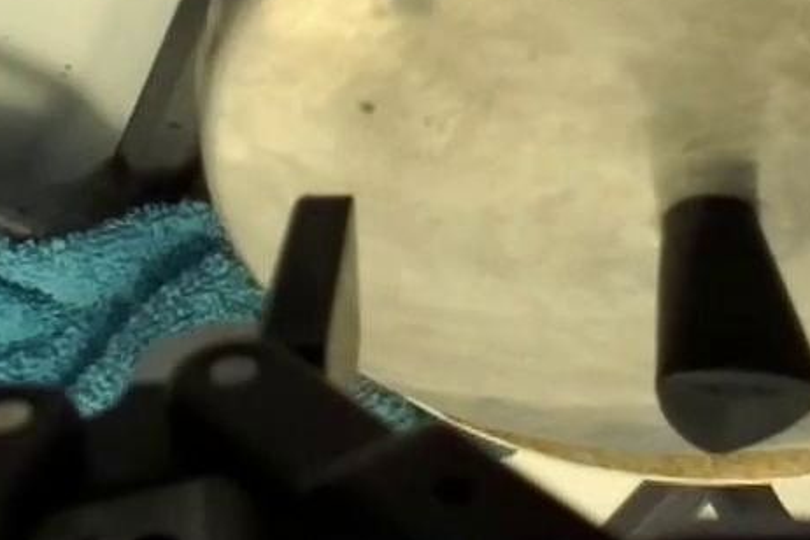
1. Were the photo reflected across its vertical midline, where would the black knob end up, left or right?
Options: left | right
left
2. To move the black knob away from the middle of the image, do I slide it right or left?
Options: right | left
right
